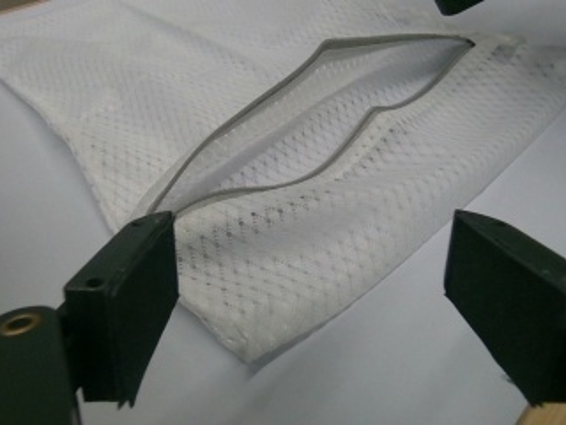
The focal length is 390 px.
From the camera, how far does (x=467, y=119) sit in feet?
0.72

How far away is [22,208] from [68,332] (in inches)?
6.04

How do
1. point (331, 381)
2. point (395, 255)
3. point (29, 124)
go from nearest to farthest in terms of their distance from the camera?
point (331, 381), point (395, 255), point (29, 124)

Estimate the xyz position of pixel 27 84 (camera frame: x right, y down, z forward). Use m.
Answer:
(-0.180, -0.090, 0.263)

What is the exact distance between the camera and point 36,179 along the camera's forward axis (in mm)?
198

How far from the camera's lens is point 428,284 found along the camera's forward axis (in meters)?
0.15

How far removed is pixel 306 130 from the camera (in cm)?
21.6

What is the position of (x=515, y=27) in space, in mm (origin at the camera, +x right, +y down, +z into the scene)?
(175, -139, 293)

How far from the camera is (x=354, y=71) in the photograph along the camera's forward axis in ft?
0.77

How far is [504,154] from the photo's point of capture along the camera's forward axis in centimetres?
19.5

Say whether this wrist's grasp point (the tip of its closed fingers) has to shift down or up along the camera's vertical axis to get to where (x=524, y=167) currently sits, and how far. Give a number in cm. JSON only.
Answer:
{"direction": "up", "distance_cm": 3.0}

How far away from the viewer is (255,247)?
0.15 meters

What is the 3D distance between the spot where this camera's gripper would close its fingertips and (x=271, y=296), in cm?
4.0

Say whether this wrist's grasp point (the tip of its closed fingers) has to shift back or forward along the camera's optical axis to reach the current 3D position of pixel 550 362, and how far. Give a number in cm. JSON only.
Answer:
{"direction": "back", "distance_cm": 4.5}

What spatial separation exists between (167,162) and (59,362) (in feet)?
0.53

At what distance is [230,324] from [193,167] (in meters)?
0.09

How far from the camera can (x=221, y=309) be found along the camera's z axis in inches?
5.49

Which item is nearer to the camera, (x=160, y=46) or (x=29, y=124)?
(x=29, y=124)

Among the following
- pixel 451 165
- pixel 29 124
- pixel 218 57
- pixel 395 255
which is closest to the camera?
pixel 395 255

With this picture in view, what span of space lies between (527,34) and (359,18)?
123 mm

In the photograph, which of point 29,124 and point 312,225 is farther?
point 29,124

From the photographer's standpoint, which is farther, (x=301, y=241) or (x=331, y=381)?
(x=301, y=241)

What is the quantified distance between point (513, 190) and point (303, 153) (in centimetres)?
10.2

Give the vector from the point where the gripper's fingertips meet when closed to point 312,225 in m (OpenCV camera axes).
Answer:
(0.006, -0.002, 0.051)

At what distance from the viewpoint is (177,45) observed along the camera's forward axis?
0.29 meters

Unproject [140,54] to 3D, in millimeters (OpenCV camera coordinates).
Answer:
(-108, -120, 286)

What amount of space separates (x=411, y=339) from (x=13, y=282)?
16.0 cm
